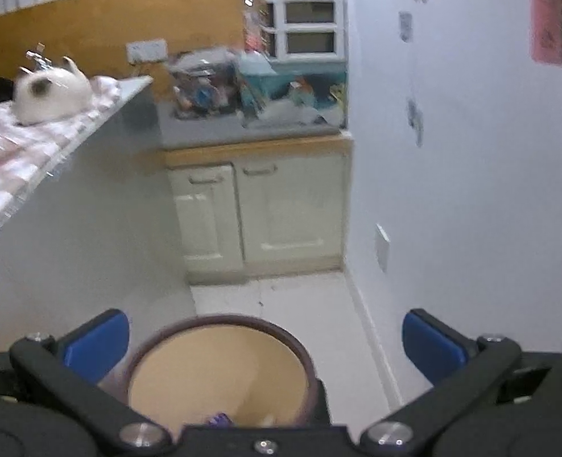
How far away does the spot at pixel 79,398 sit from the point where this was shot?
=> The spot at pixel 79,398 has a depth from the camera of 6.4 cm.
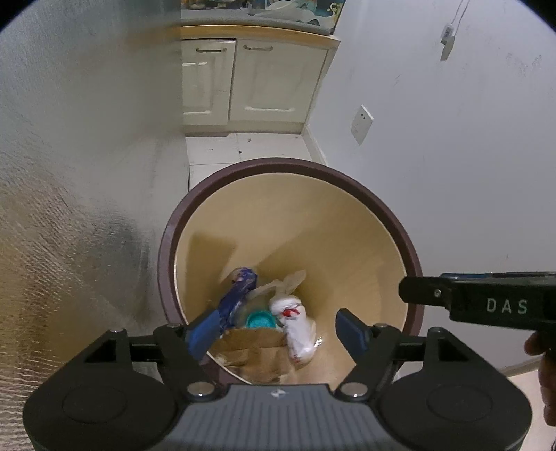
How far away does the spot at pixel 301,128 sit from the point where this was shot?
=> The spot at pixel 301,128 has a depth from the camera of 109.1 cm.
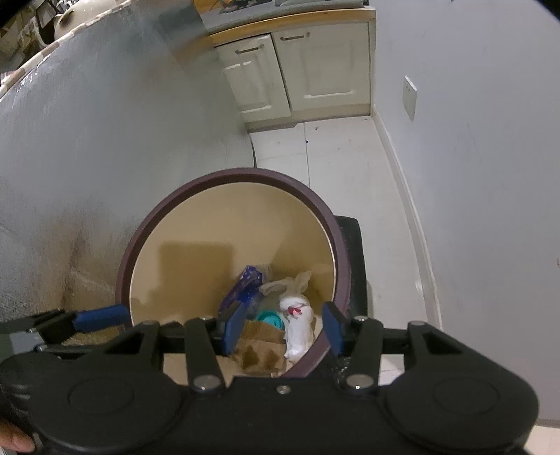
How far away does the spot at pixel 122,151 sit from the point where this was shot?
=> The spot at pixel 122,151 has a depth from the camera of 33.6 cm.
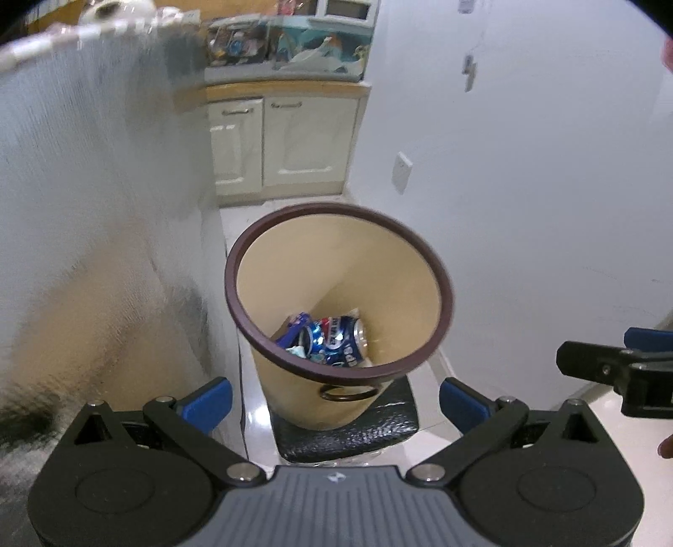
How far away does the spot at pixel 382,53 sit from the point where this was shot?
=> The spot at pixel 382,53 has a depth from the camera of 77.1 cm.
